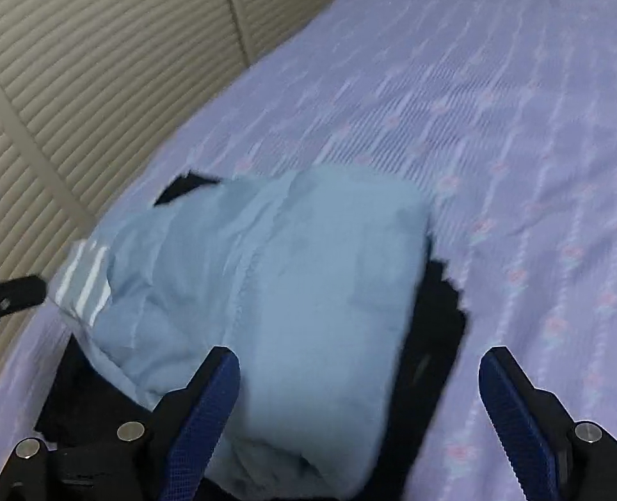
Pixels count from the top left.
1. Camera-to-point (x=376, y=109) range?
48.9 centimeters
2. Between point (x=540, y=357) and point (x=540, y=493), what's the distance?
25.9 centimeters
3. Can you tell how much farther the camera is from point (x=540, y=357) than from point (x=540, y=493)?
21.3 centimeters
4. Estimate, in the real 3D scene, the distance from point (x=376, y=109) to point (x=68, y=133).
89.2 centimeters
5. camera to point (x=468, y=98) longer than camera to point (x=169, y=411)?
Yes
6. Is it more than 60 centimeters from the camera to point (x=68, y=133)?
Yes
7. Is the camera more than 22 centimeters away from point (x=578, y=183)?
Yes
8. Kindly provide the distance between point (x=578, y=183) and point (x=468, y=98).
19.6 centimeters
